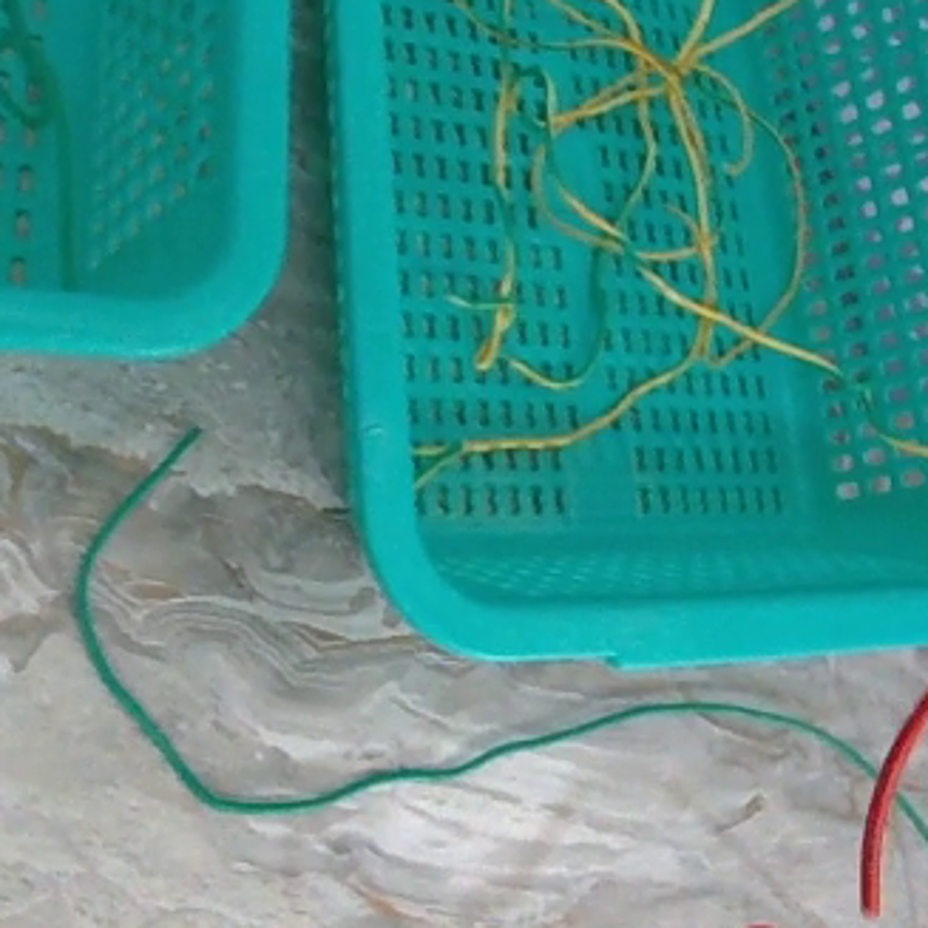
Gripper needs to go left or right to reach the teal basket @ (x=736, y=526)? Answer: It's right for the teal basket @ (x=736, y=526).
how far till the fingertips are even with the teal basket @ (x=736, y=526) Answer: Roughly 28.8 cm ahead of the tips.
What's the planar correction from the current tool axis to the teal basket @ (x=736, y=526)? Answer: It's 10.3 cm to the right and 16.2 cm down.
